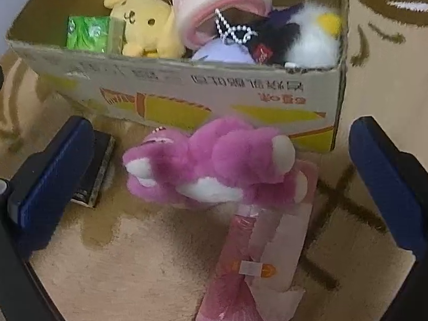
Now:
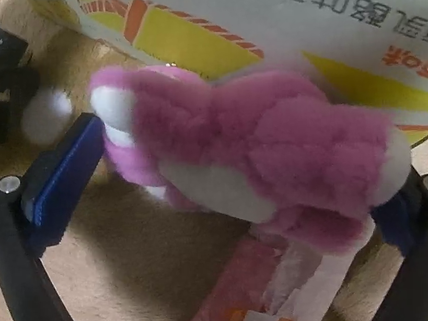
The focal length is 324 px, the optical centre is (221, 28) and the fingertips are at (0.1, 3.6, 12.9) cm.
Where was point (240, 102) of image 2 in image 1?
[201, 144]
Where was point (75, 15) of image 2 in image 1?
[104, 107]
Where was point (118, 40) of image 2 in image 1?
[135, 117]
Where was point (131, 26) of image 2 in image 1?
[140, 108]
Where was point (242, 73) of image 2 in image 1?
[203, 123]
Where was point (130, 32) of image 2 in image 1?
[140, 111]
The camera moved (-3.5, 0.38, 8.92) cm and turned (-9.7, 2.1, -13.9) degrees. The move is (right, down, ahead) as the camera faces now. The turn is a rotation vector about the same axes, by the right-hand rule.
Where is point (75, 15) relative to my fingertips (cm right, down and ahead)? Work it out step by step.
In image 1: (104, 107)
Lens distortion: too large to triangulate
Depth ≈ 16.2 cm
Right of the camera ≈ -7.9 cm
Down from the camera ≈ -0.7 cm
Offset = (right, down, depth) − fingertips = (-7.9, -0.7, 16.2) − (0.1, 3.6, 12.9) = (-8.0, -4.3, 3.3) cm
Between the fingers? no
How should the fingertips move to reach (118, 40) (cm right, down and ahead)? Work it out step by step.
In image 1: (135, 117)
Lens distortion: small
Corrected for the turn = (135, 117) rotated by (9.7, -2.1, 13.9) degrees = (113, 37)
Parallax in x = 113 − 118 = -5 px, too small to triangulate
Depth ≈ 16.2 cm
Right of the camera ≈ -5.4 cm
Down from the camera ≈ 0.6 cm
Offset = (right, down, depth) − fingertips = (-5.4, 0.6, 16.2) − (0.1, 3.6, 12.9) = (-5.5, -3.0, 3.3) cm
Between the fingers? no
